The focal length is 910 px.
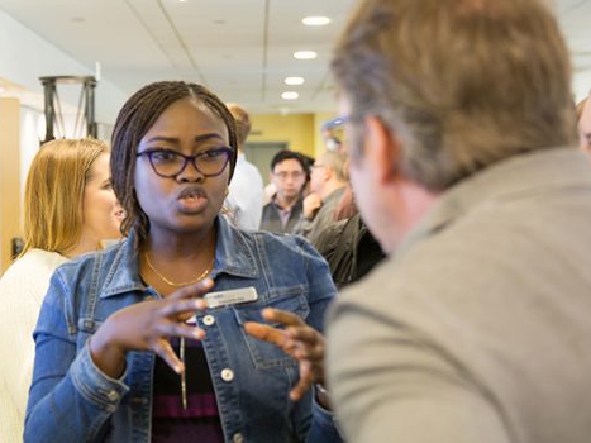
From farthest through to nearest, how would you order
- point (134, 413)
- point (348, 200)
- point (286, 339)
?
point (348, 200), point (134, 413), point (286, 339)

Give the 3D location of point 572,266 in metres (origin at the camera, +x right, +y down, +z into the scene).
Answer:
(0.25, 0.04, 0.81)

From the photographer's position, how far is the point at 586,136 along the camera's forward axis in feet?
6.06

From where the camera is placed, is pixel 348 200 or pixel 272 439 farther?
pixel 348 200

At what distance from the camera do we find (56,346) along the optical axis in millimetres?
1596

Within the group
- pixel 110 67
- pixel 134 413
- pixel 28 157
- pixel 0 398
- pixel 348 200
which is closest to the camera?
pixel 134 413

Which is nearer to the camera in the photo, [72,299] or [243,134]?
[72,299]

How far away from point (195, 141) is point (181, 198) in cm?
11

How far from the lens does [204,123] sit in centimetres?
170

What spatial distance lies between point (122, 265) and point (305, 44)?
8.42 m

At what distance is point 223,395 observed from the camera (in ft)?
5.07

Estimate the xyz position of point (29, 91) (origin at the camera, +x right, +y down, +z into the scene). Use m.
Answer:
(-2.34, -1.14, 8.03)

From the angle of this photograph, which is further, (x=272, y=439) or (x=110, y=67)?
(x=110, y=67)

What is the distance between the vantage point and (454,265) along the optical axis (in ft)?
2.60

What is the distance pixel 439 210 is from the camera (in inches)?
33.9

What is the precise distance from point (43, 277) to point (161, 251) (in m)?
0.76

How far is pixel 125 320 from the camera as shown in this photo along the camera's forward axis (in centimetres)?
133

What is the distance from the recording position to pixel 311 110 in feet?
62.5

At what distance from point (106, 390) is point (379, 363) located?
0.79 m

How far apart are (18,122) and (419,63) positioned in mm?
8235

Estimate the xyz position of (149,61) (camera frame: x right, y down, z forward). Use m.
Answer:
(-1.74, -1.92, 10.93)

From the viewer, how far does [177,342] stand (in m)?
1.59

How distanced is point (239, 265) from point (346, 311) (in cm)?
87
